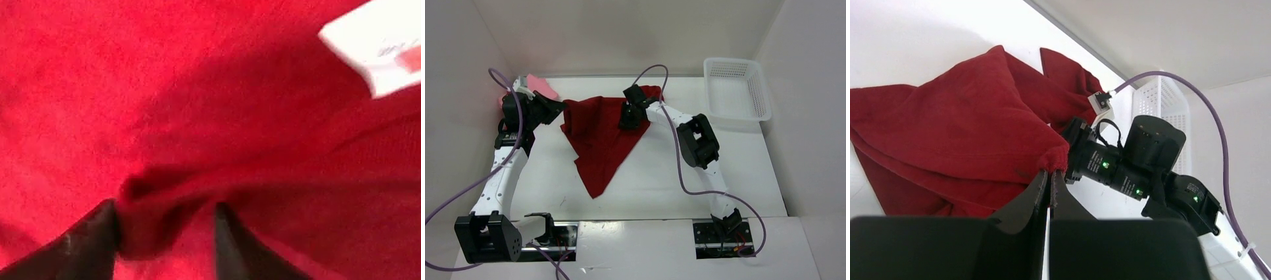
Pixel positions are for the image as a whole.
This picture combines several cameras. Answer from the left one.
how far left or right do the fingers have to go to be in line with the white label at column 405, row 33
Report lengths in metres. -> 0.057 m to the right
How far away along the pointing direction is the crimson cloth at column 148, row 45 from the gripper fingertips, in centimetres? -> 2.8 cm
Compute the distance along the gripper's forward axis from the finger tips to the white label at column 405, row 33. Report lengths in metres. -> 0.009 m
